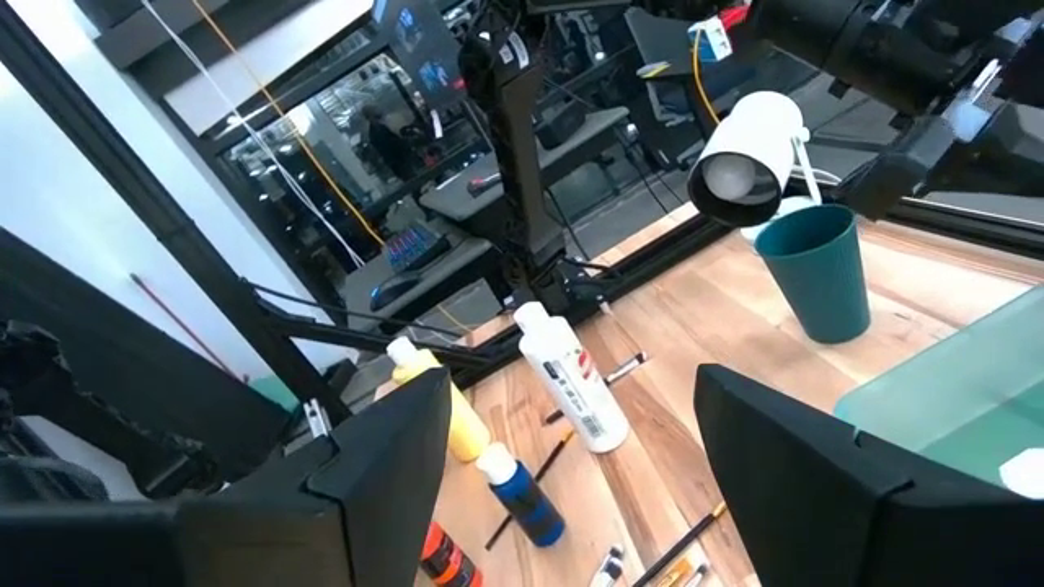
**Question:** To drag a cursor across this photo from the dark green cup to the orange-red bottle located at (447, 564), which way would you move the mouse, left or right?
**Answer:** left

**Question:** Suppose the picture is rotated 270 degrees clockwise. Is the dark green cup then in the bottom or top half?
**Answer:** top

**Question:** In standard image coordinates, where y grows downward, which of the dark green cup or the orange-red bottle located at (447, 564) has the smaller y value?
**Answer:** the dark green cup

